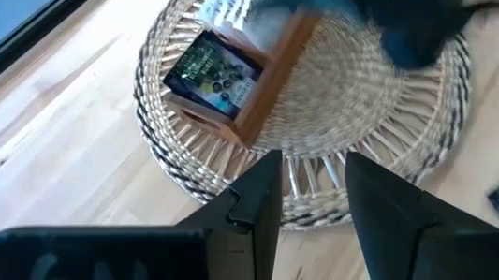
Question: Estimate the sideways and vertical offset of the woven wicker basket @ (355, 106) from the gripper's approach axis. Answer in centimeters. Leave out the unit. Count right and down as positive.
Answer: 5.5, 4.6

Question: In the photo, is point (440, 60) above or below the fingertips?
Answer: above

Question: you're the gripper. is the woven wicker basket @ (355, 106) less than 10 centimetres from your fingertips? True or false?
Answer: false

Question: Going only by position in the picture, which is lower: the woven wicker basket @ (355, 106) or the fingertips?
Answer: the fingertips

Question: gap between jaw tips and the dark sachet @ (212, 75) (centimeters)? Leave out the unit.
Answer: 20.3

